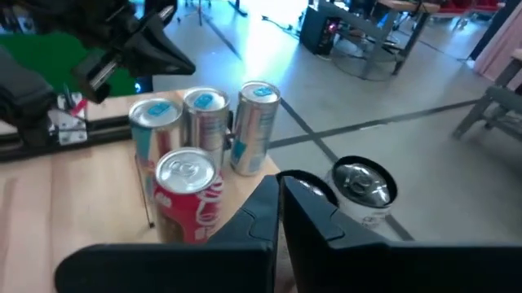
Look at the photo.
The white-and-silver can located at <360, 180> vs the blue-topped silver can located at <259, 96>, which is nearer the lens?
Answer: Of the blue-topped silver can located at <259, 96> and the white-and-silver can located at <360, 180>, the one nearer the lens is the white-and-silver can.
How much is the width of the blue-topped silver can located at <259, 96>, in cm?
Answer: The blue-topped silver can located at <259, 96> is approximately 5.0 centimetres in width.
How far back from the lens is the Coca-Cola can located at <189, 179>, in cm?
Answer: The z-distance from the camera to the Coca-Cola can located at <189, 179> is 22.8 centimetres.
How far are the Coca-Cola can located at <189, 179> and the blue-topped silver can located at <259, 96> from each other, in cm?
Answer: The real-world distance between the Coca-Cola can located at <189, 179> and the blue-topped silver can located at <259, 96> is approximately 14.8 centimetres.
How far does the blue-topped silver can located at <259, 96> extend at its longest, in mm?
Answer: The estimate for the length of the blue-topped silver can located at <259, 96> is 139 millimetres.
